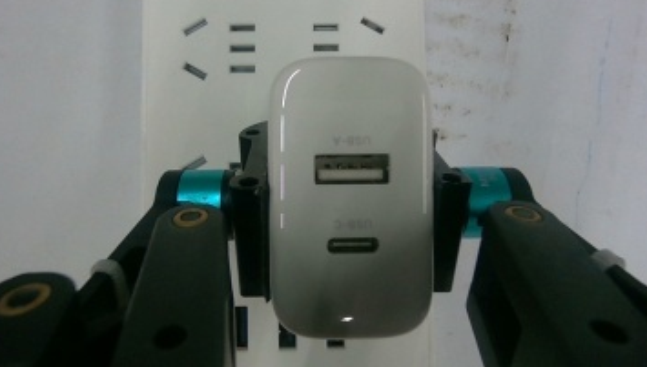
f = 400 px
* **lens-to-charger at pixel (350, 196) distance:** 8.8 centimetres.
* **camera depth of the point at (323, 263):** 8.8 centimetres.
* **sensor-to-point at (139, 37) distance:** 14.4 centimetres.
